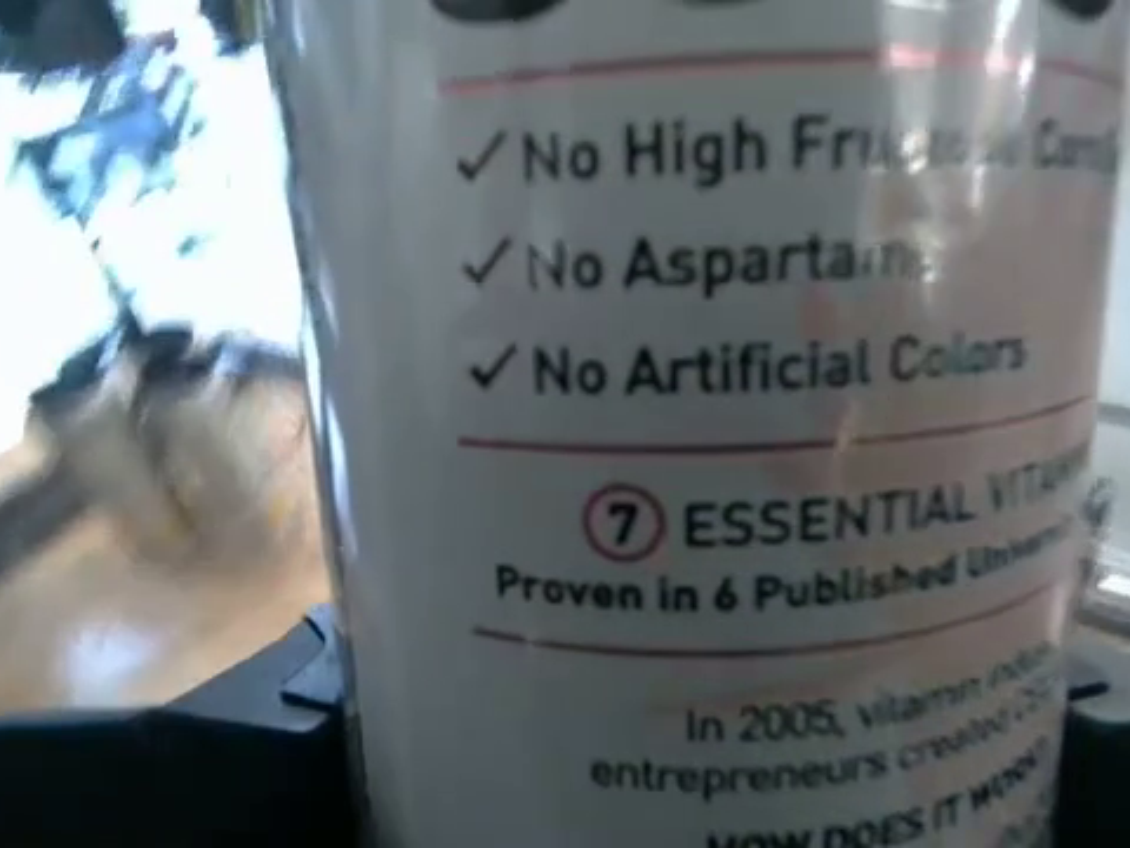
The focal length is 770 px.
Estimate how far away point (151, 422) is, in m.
0.491
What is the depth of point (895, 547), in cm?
4.9
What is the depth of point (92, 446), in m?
0.498
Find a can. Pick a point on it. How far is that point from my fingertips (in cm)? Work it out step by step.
Where the fingertips would meet: pixel (657, 553), depth ~ 10.9 cm
Can: pixel (702, 232), depth ~ 4.4 cm
Ahead = object depth - fingertip depth = 4.4 - 10.9 = -6.5 cm
Right of the fingertips ~ -0.4 cm
Down from the fingertips ~ -2.9 cm
Straight-line distance = sqrt(ahead**2 + right**2 + down**2) = sqrt((-6.5)**2 + (-0.4)**2 + (-2.9)**2) = 7.1 cm
